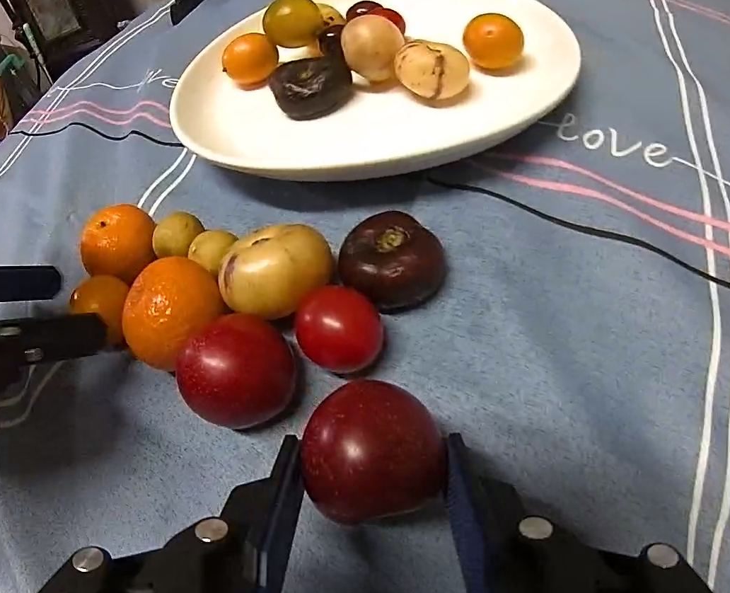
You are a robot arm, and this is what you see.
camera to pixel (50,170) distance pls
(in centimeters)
29.9 centimeters
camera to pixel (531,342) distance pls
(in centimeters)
15.0 centimeters
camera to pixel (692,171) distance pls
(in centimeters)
17.3 centimeters
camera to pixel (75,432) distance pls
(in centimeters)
16.5 centimeters
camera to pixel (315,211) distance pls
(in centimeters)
20.6 centimeters
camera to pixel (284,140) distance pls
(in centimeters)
23.2 centimeters
